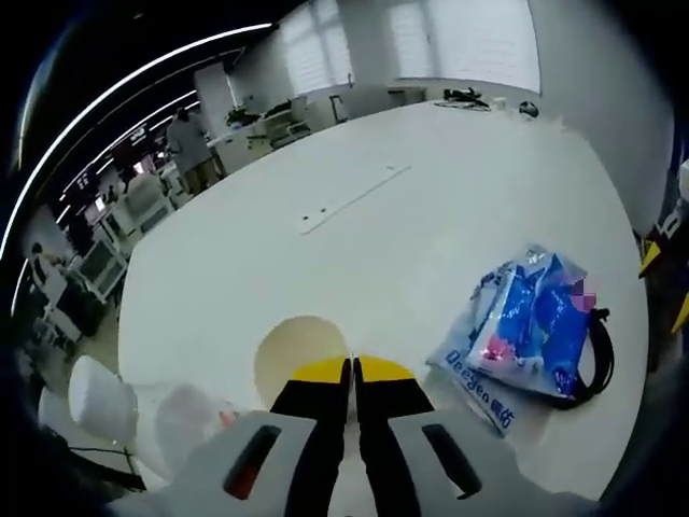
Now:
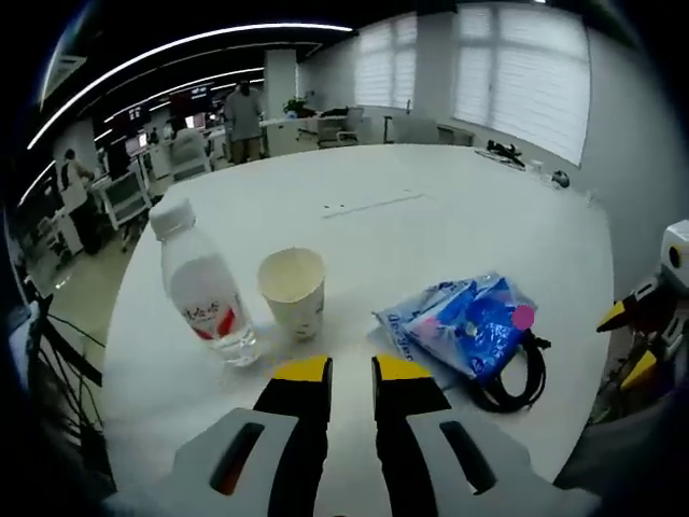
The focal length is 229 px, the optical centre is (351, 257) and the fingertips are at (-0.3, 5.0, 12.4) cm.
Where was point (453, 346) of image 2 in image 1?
[534, 367]
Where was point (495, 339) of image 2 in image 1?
[567, 336]
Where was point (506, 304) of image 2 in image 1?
[561, 284]
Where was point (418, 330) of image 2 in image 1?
[488, 363]
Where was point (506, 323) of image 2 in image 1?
[570, 310]
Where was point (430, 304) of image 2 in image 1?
[482, 314]
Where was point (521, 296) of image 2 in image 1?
[576, 270]
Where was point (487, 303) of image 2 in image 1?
[547, 294]
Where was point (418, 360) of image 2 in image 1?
[493, 394]
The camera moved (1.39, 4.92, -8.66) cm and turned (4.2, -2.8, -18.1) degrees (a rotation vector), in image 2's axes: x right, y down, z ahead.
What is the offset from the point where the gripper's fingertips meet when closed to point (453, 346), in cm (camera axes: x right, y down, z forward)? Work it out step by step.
Match in image 1: (534, 367)
Lens distortion: too large to triangulate
Depth ≈ 17.9 cm
Right of the camera ≈ 9.1 cm
Down from the camera ≈ 7.9 cm
From the fingertips = (right, down, depth) - fingertips = (9.1, 7.9, 17.9) - (-0.3, 5.0, 12.4) = (9.4, 2.9, 5.5) cm
Would the fingertips close on that exact spot? no
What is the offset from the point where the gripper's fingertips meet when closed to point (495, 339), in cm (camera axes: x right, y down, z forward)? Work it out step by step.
Match in image 1: (567, 336)
Lens distortion: too large to triangulate
Depth ≈ 19.2 cm
Right of the camera ≈ 14.9 cm
Down from the camera ≈ 8.5 cm
From the fingertips = (right, down, depth) - fingertips = (14.9, 8.5, 19.2) - (-0.3, 5.0, 12.4) = (15.2, 3.5, 6.8) cm
Would the fingertips close on that exact spot? no
